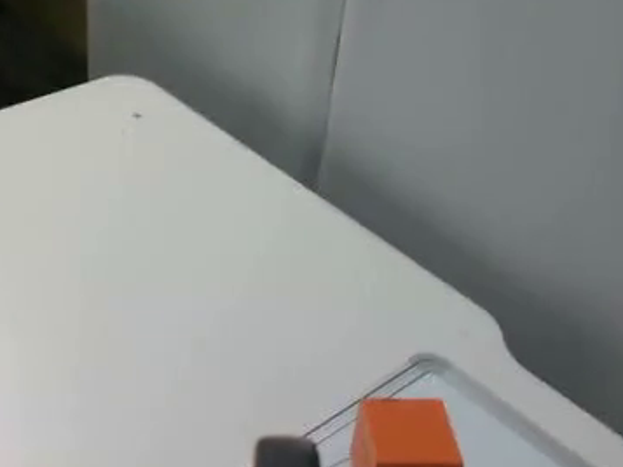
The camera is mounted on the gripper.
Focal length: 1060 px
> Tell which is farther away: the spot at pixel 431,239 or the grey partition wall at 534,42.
spot at pixel 431,239
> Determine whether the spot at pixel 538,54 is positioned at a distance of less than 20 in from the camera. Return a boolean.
false
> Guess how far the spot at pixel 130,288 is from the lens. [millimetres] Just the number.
829
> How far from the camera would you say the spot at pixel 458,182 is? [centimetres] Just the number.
91.2
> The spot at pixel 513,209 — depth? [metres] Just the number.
0.876
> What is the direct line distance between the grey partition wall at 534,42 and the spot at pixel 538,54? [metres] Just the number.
0.010
